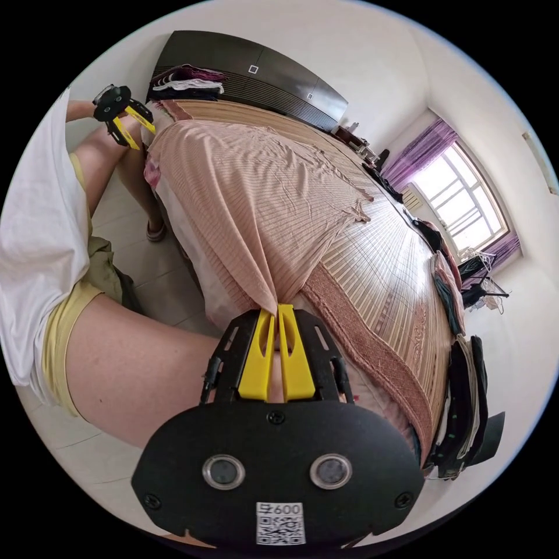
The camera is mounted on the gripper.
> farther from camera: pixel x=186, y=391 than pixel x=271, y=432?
Yes.
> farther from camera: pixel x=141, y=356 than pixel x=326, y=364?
Yes.
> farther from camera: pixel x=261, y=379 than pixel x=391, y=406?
No.
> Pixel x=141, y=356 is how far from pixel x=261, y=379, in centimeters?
12.1 centimeters.
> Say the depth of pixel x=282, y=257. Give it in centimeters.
20.6 centimeters.
